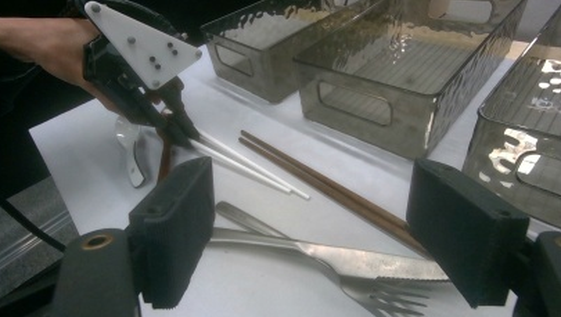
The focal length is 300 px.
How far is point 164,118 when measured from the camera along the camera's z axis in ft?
1.040

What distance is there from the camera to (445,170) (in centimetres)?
8.9

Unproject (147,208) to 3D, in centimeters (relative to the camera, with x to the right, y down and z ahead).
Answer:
(-3.0, 1.1, 6.7)

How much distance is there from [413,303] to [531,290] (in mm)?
147

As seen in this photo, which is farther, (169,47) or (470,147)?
(169,47)

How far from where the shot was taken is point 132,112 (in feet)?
0.966

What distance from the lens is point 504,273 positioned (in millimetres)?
70

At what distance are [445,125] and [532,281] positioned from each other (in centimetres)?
25.2

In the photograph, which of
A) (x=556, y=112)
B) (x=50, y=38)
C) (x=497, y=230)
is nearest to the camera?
(x=497, y=230)

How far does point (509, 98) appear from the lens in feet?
0.933

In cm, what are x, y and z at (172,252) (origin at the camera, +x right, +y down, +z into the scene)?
(-2.4, 2.1, 6.6)

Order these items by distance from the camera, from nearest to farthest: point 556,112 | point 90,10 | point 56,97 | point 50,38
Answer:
point 90,10
point 50,38
point 556,112
point 56,97

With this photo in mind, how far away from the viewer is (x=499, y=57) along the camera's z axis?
0.354m

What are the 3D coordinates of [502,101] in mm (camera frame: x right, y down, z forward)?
(195, -50, 260)

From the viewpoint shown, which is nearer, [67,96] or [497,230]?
[497,230]

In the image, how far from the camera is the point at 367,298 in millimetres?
201

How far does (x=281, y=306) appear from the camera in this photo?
21.3 centimetres

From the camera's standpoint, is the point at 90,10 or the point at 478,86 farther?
the point at 478,86

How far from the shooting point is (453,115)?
0.295m

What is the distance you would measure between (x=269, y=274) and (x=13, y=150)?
120.7cm

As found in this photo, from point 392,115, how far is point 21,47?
342 mm

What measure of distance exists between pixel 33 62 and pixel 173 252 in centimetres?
33.1

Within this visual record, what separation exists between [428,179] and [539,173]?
0.683ft
